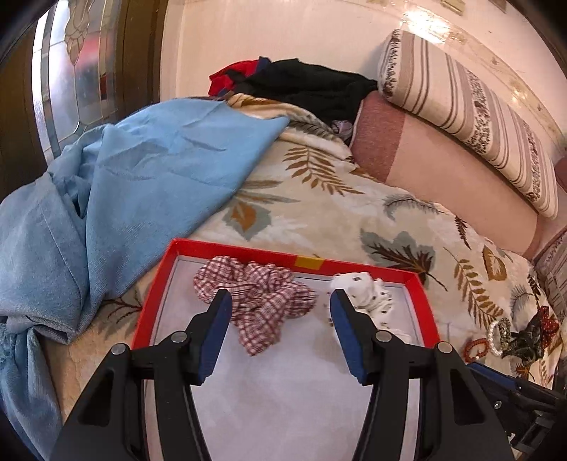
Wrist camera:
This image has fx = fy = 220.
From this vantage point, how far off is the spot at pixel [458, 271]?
Roughly 28.2cm.
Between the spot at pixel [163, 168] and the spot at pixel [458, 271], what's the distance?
Roughly 50.1cm.
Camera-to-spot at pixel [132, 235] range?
Roughly 18.4cm.
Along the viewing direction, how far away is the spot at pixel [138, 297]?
Roughly 16.2cm.
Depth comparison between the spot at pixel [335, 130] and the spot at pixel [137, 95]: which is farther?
The spot at pixel [137, 95].
